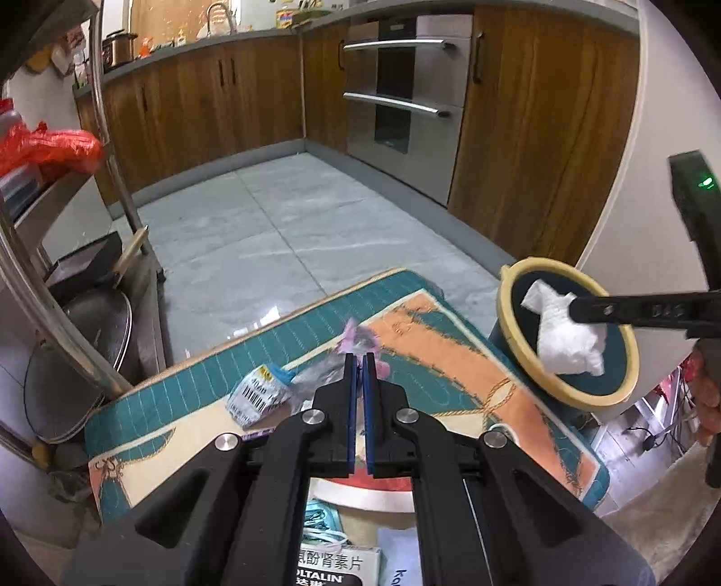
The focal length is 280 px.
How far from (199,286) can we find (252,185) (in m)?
0.68

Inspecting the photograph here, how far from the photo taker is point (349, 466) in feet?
0.21

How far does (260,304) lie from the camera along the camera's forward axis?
65.6cm

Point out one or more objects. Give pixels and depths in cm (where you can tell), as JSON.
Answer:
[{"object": "purple foil wrapper", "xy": [356, 338]}, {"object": "medicine box", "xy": [338, 568]}, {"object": "oven", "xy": [401, 99], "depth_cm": 72.4}, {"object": "patterned mat", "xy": [428, 351], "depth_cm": 29.6}, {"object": "tissue", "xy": [563, 342], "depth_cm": 15.9}, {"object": "barcode packet", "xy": [257, 396], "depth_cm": 22.7}]

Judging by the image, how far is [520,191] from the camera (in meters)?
0.55

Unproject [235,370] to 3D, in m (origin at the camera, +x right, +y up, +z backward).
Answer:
(-0.133, -0.081, -0.274)

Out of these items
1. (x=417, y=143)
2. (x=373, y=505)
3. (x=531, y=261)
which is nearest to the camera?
(x=373, y=505)

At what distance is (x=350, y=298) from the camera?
34.6cm

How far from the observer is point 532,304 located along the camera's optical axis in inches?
8.15

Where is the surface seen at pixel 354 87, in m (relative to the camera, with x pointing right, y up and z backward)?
(-0.013, 0.824, -0.872)

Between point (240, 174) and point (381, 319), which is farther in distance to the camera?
point (240, 174)

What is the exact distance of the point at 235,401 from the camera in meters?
0.23

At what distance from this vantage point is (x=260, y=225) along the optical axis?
0.91m

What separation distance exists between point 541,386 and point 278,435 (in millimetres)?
284

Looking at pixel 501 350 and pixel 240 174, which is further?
pixel 240 174

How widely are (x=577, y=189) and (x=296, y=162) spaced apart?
1.33 metres

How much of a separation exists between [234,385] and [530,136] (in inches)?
27.92

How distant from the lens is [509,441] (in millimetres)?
61
